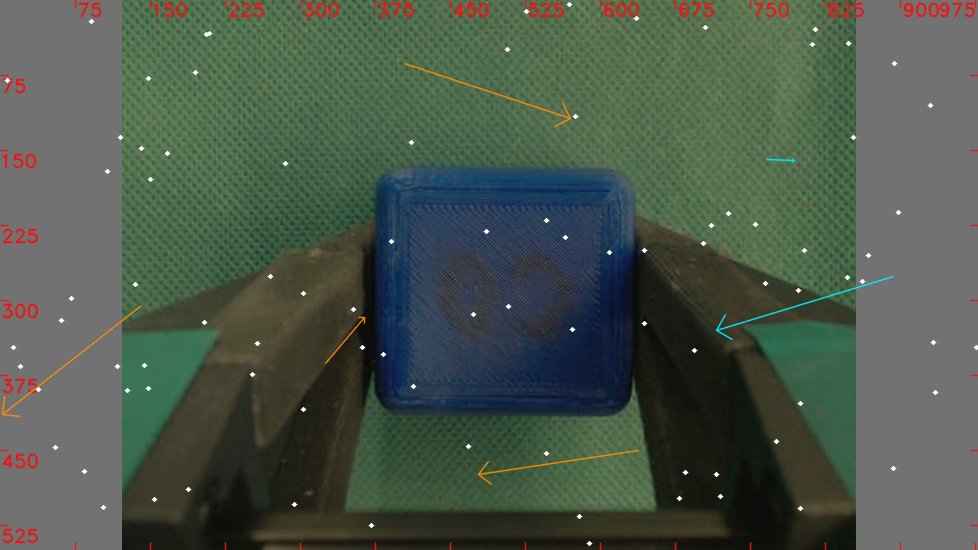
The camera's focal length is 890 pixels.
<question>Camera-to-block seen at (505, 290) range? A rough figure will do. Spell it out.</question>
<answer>fourteen centimetres</answer>
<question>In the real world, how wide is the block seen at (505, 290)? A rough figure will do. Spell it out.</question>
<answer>four centimetres</answer>
